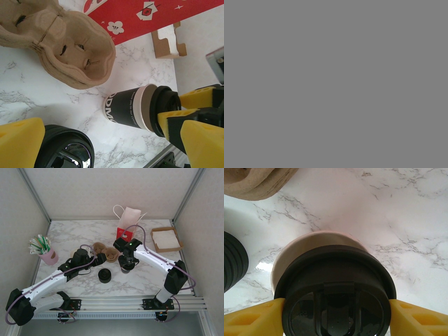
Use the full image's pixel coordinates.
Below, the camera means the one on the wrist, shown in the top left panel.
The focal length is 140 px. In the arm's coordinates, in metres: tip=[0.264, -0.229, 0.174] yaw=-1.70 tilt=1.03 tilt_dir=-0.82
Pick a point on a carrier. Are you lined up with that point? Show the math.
Carrier: at (66, 45)
Spot straight below the gripper: (35, 117)
Offset right in the picture: about 0.025 m
Offset up in the picture: about 0.117 m
Picture right, in the arm's axes = (cos(yaw), sin(yaw)) = (cos(-1.70), sin(-1.70)) = (-0.129, -0.992)
Picture up, in the arm's axes = (-sin(yaw), cos(yaw)) = (0.992, -0.129)
Move = offset right * picture right + offset up * picture up = 0.025 * (-0.129, -0.992) + 0.117 * (0.992, -0.129) = (0.113, -0.040) m
New position = tip + move = (0.264, -0.229) + (0.113, -0.040) = (0.377, -0.269) m
Distance to move = sqrt(0.113^2 + (-0.040)^2) = 0.120 m
Lined up (within 0.02 m)? 0.120 >= 0.02, so no
